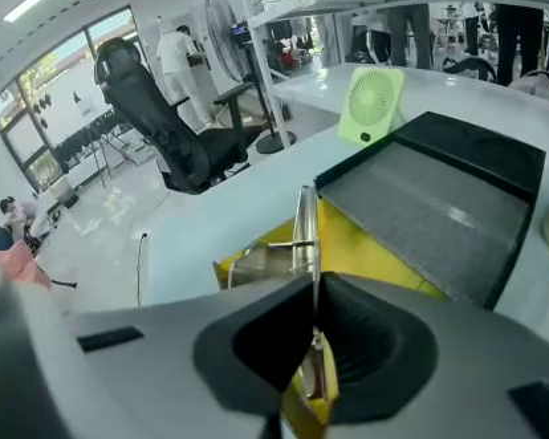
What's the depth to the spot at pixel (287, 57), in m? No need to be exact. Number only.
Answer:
3.33
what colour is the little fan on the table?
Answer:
light green
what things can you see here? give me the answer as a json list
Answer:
["office chair", "small desk fan", "standing fan", "black tray", "table", "gripper", "people", "windows"]
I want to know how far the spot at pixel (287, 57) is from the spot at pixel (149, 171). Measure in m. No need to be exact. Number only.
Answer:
3.44
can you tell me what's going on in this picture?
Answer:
a gripper is over a table with a yellow item and a black tray on it, in a bright room with an office chair, fans and several people in the background.
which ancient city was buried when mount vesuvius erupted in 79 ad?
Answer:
pompeii (herculaneum was buried too)
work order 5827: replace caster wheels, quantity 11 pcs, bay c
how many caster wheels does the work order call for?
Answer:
11 pcs
